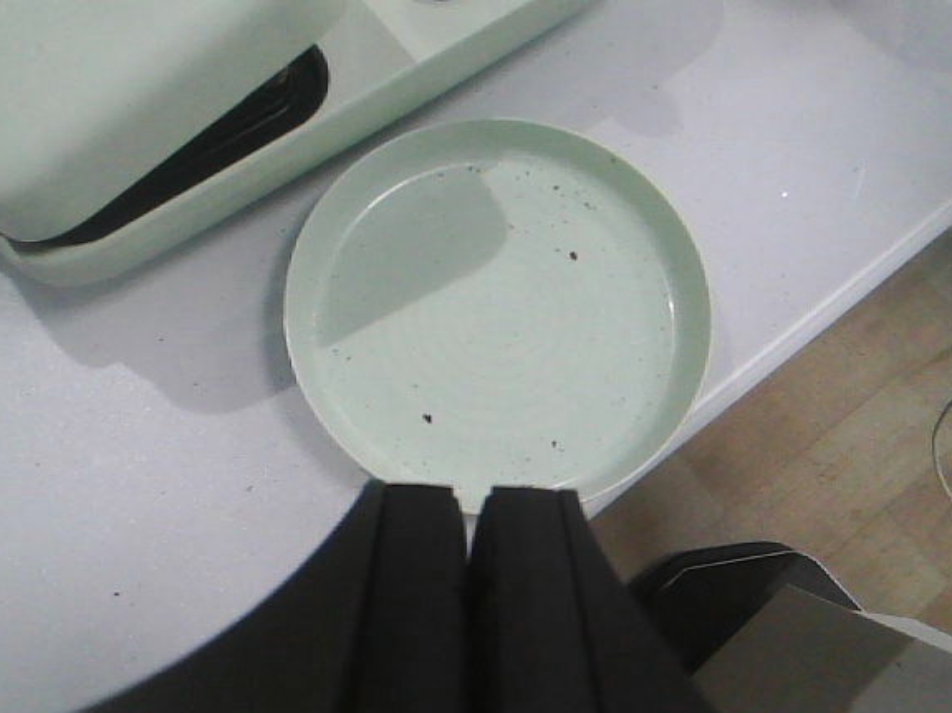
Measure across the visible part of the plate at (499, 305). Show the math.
Physical size: about 18.4 cm
Opposite edges: (287, 335), (707, 293)
Apparent size = sqrt((707 - 287)^2 + (335 - 293)^2) = 422 px
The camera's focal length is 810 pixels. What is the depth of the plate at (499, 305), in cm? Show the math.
Distance from the camera = focal length * physical size / apparent size = 810 * 18.4 / 422 = 35.3 cm
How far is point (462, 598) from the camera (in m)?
0.09
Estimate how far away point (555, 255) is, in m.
0.37
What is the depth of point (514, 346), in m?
0.36
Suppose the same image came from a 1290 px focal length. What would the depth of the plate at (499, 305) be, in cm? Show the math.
Distance from the camera = focal length * physical size / apparent size = 1290 * 18.4 / 422 = 56.2 cm
